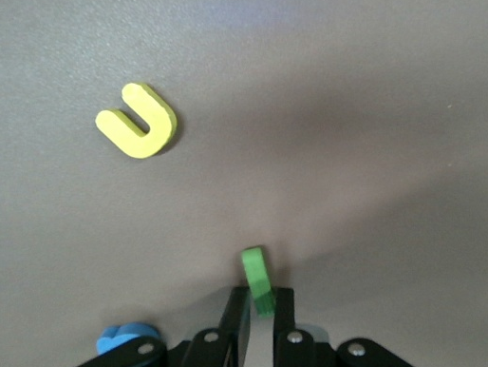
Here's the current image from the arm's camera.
I'm the arm. In my wrist camera, how far is the thin green letter above or below where I'm pointing? Answer in mm. Number only. Positive means up.
18
The thin green letter is how far from the camera? Answer in mm. Number only.
154
